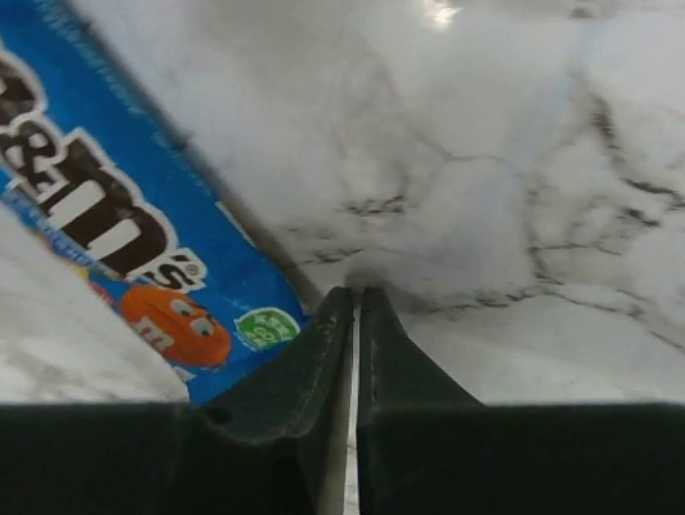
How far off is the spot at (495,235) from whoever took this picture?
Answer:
0.127 m
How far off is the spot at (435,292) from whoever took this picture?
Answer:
0.143 m
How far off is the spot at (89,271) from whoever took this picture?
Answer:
0.156 m
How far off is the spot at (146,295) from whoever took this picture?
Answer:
0.157 m
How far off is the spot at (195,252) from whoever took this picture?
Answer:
0.145 m
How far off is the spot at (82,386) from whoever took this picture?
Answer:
0.240 m
